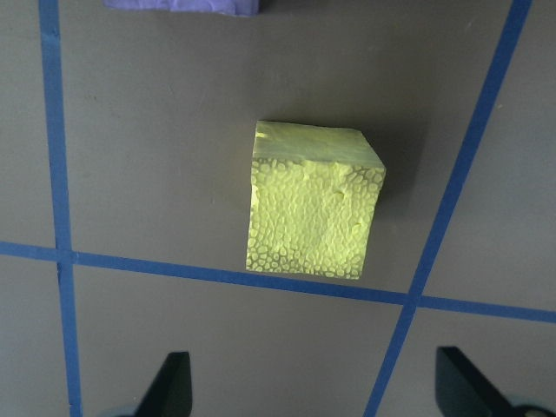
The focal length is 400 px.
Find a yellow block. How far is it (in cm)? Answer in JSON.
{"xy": [313, 201], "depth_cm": 18.1}
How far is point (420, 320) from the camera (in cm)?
28.9
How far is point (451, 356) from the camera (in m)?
0.14
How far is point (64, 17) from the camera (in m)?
0.20
